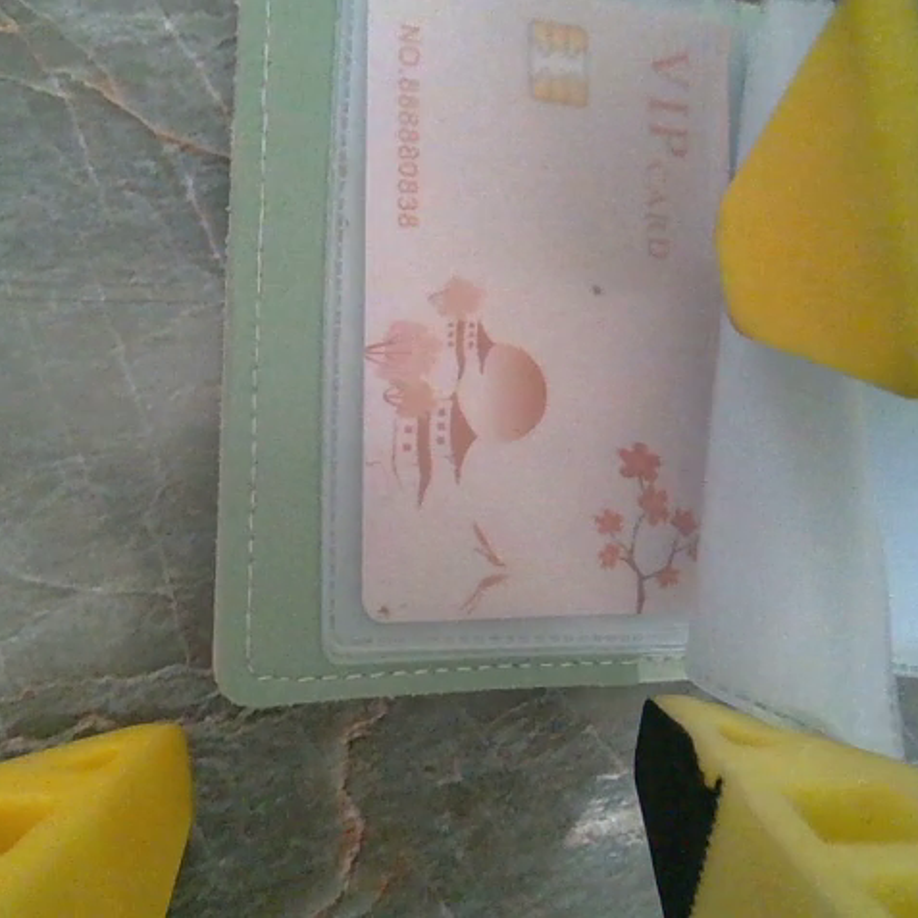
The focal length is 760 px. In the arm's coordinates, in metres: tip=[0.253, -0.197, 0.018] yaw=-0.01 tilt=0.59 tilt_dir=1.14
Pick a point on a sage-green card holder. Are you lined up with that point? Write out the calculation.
Sage-green card holder: at (287, 476)
Spot straight below the gripper: (394, 719)
Gap right in the picture ≈ -0.014 m
Gap up in the picture ≈ 0.033 m
Picture right, in the arm's axes = (cos(yaw), sin(yaw)) = (cos(-0.01), sin(-0.01)) = (1.000, -0.010)
Picture up, in the arm's axes = (-sin(yaw), cos(yaw)) = (0.010, 1.000)
Move = gap right × picture right + gap up × picture up = -0.014 × (1.000, -0.010) + 0.033 × (0.010, 1.000) = (-0.014, 0.033) m
Goal = tip + move = (0.253, -0.197) + (-0.014, 0.033) = (0.239, -0.164) m
Length of the move = √((-0.014)² + 0.033²) = 0.036 m
Lined up (within 0.02 m)? 0.036 ≥ 0.02, so no
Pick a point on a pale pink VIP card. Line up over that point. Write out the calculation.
Pale pink VIP card: at (537, 341)
Spot straight below the gripper: (394, 719)
Gap right in the picture ≈ 0.018 m
Gap up in the picture ≈ 0.051 m
Picture right, in the arm's axes = (cos(yaw), sin(yaw)) = (cos(-0.01), sin(-0.01)) = (1.000, -0.010)
Picture up, in the arm's axes = (-sin(yaw), cos(yaw)) = (0.010, 1.000)
Move = gap right × picture right + gap up × picture up = 0.018 × (1.000, -0.010) + 0.051 × (0.010, 1.000) = (0.019, 0.051) m
Goal = tip + move = (0.253, -0.197) + (0.019, 0.051) = (0.272, -0.146) m
Length of the move = √(0.019² + 0.051²) = 0.054 m
Already lined up (within 0.02 m)? 0.054 ≥ 0.02, so no
